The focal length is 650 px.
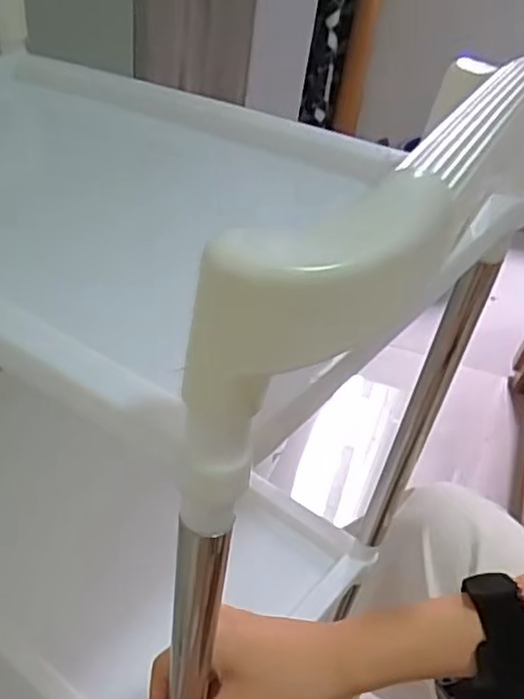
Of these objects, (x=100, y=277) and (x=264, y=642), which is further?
(x=100, y=277)

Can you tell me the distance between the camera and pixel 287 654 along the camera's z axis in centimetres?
32.7

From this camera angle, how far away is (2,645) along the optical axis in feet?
1.50

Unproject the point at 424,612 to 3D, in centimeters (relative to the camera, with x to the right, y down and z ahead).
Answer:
(8.3, 13.6, 33.2)

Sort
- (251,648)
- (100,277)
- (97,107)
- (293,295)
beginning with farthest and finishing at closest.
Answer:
1. (100,277)
2. (97,107)
3. (251,648)
4. (293,295)

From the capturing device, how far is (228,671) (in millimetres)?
324

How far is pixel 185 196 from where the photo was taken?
53.7 cm

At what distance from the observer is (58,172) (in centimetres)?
56.7

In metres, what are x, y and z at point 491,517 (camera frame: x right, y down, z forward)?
(0.201, 0.155, 0.607)

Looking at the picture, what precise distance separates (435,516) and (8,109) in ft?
1.67

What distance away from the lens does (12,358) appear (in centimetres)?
26.4

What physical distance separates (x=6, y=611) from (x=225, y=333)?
396 millimetres

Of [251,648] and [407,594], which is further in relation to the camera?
[407,594]

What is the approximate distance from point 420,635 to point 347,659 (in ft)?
0.12

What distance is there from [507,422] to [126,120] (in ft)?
3.82

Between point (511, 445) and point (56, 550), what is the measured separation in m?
1.20

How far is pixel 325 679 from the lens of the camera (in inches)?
12.62

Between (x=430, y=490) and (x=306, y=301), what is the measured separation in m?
0.51

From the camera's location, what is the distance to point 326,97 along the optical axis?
2074 millimetres

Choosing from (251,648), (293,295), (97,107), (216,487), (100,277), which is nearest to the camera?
(293,295)

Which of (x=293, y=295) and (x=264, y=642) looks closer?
(x=293, y=295)

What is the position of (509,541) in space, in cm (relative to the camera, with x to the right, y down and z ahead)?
(20.9, 16.9, 58.3)

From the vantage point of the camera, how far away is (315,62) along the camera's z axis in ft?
6.49
